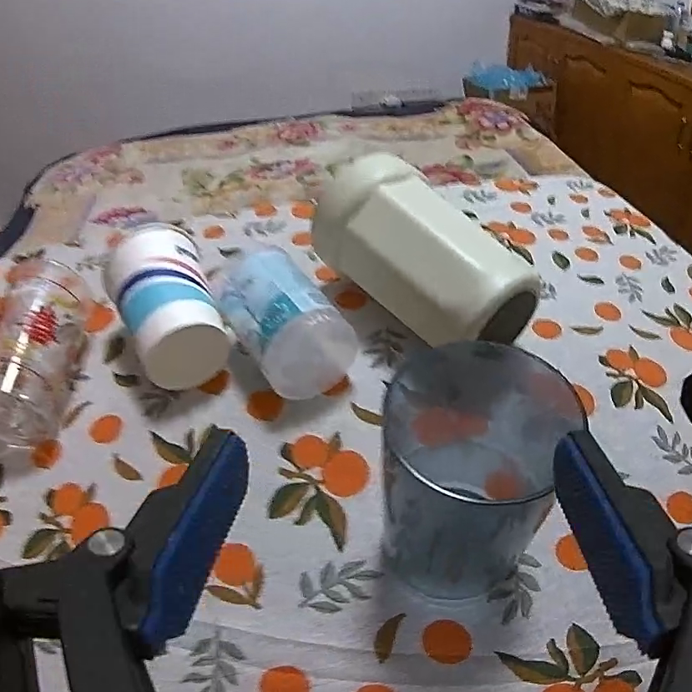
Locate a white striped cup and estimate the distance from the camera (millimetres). (164, 305), 259 millimetres
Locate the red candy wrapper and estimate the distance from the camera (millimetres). There isn't a red candy wrapper in this view.
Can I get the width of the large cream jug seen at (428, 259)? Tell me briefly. 74 millimetres, roughly.
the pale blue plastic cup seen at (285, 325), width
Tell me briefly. Close to 51 millimetres.
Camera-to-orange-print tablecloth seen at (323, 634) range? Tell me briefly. It's 181 millimetres away.
